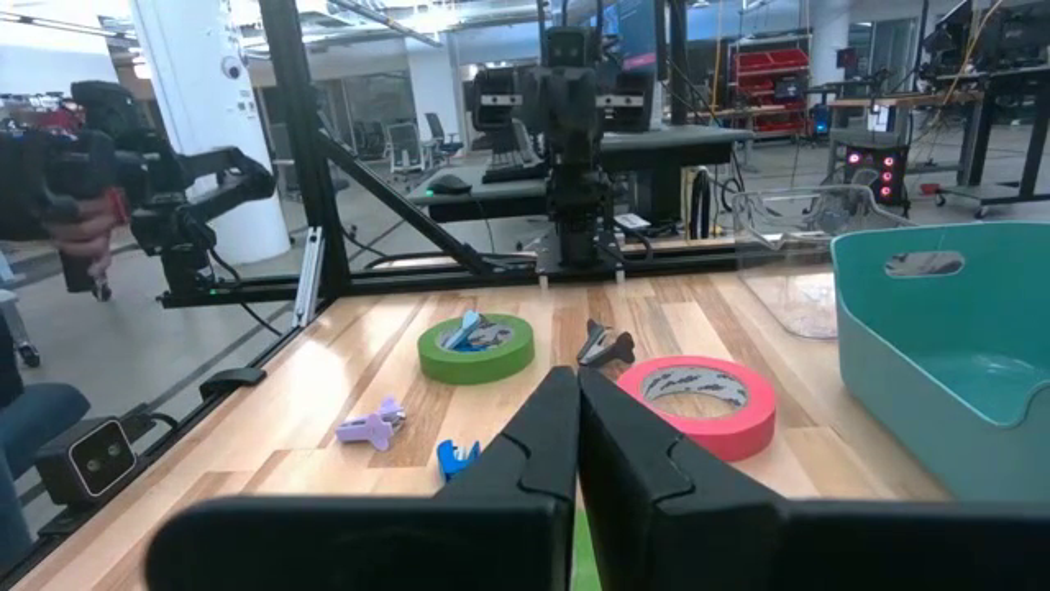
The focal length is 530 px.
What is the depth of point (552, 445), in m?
0.071
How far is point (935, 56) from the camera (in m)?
3.616
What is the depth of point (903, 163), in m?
3.491
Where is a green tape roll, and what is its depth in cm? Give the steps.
Pixel: (486, 366)
Endpoints: (420, 358), (532, 341)
Span in the image = √((532 − 420)² + (358 − 341)²) = 113 px
Actual span ≈ 11.1 cm
Depth = focal length × actual span ÷ span in the image = 530 × 11.1 ÷ 113 = 52.1 cm
